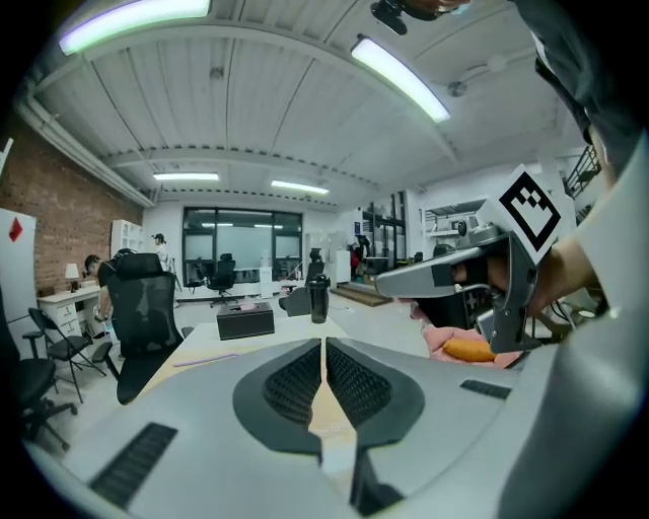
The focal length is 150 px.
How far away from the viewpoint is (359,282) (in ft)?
16.41

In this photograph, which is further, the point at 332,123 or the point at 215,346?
the point at 332,123

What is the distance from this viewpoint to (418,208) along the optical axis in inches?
289.86

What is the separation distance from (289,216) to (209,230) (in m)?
2.43

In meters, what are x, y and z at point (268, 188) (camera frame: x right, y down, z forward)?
(-1.466, -1.954, 3.703)

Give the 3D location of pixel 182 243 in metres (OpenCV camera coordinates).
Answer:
(-3.728, -0.475, 3.184)

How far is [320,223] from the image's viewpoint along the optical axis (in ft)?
16.80

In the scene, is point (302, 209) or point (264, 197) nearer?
point (264, 197)

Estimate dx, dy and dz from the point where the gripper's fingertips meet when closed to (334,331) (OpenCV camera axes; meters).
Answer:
(0.033, 0.223, 0.461)

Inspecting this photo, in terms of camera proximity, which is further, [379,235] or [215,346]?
[379,235]

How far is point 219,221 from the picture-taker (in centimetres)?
375.9

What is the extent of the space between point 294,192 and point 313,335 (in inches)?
167.43

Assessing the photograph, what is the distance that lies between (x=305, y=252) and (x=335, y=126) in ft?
11.58

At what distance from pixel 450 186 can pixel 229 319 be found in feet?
29.18

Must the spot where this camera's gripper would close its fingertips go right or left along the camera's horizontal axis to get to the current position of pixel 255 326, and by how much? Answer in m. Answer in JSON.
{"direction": "left", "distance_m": 0.260}

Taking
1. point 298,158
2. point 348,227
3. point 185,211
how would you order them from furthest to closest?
point 348,227 > point 185,211 > point 298,158

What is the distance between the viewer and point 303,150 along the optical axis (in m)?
2.30

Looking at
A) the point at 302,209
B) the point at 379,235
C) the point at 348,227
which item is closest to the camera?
the point at 302,209

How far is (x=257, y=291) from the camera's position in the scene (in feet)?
13.48

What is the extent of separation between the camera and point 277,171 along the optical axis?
9.640 feet

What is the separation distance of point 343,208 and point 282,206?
2065 mm

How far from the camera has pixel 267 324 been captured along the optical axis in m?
0.53

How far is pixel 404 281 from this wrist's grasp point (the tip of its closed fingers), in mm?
81

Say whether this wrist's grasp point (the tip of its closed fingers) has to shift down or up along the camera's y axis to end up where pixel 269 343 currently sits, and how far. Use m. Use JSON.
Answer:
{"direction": "down", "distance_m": 0.226}

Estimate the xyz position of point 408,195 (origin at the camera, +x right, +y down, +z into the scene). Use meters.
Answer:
(4.357, -3.450, 6.988)

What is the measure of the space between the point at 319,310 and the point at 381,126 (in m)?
2.51

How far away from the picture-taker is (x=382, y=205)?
6491 mm
